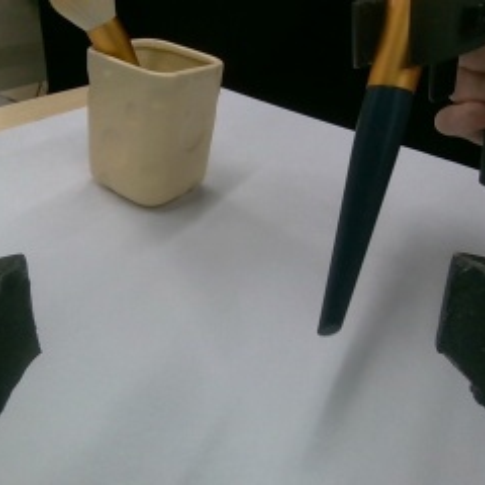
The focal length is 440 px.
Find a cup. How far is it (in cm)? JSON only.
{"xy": [152, 98], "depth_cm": 29.6}
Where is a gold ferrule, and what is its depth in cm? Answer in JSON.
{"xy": [108, 35], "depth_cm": 30.4}
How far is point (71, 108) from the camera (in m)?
0.563
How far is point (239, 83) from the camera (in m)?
0.923
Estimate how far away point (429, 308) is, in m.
0.301
